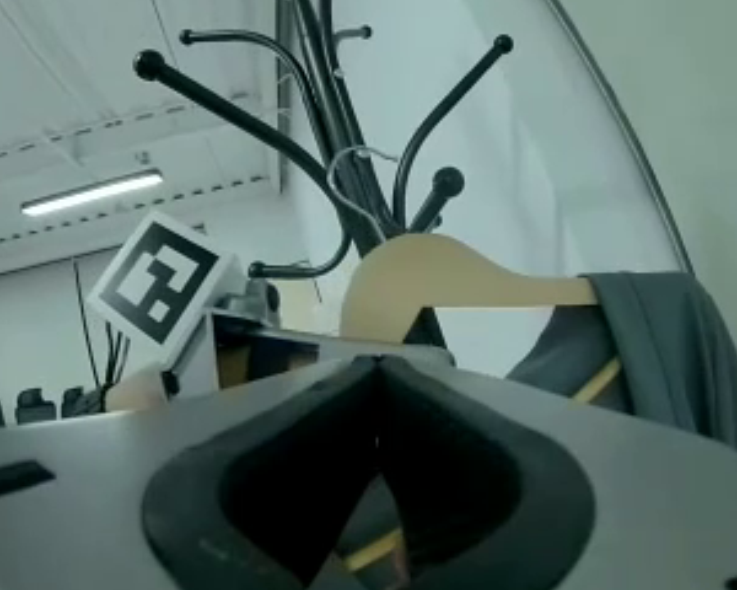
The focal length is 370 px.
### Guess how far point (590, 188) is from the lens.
Looks like 18.3 inches.

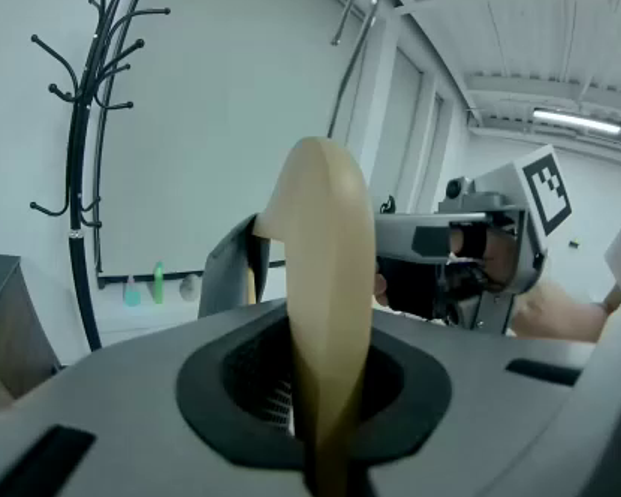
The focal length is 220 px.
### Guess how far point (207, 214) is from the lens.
Looks like 45.4 inches.

